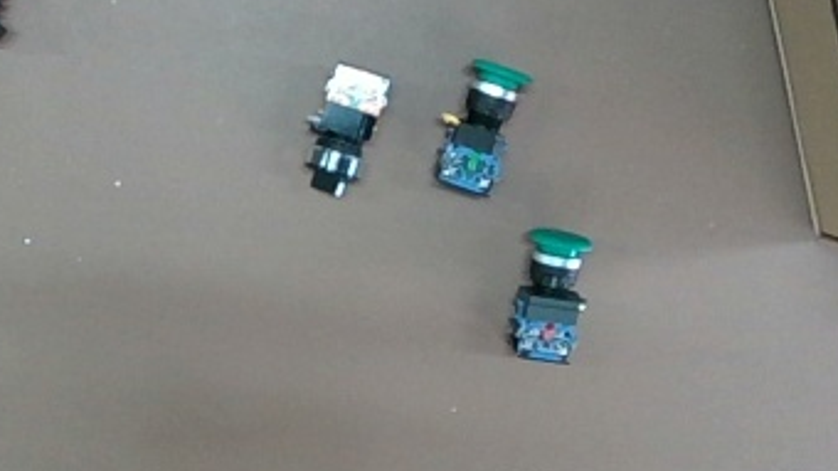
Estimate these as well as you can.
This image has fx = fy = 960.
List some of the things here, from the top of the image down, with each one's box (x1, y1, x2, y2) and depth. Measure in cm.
green-topped electronic component: [434, 59, 532, 197], 57.3 cm
green-topped electronic component: [510, 227, 594, 362], 57.7 cm

